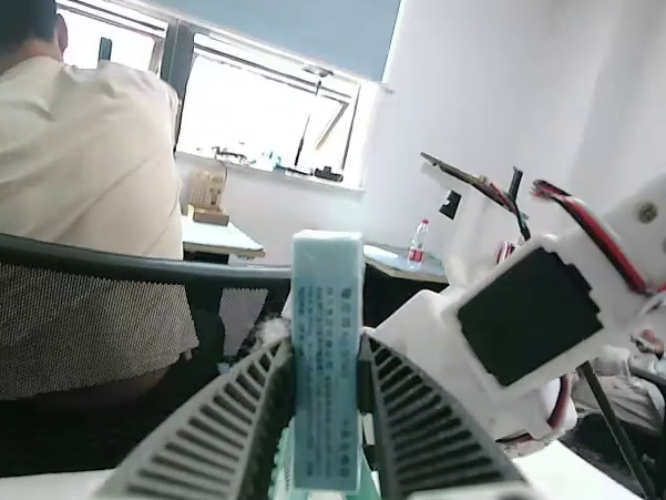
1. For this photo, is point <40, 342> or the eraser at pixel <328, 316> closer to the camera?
the eraser at pixel <328, 316>
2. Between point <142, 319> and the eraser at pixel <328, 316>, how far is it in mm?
538 mm
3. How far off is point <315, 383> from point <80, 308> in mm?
530 mm
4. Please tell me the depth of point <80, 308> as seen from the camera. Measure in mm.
574 mm
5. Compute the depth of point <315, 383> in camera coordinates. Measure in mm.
127 mm
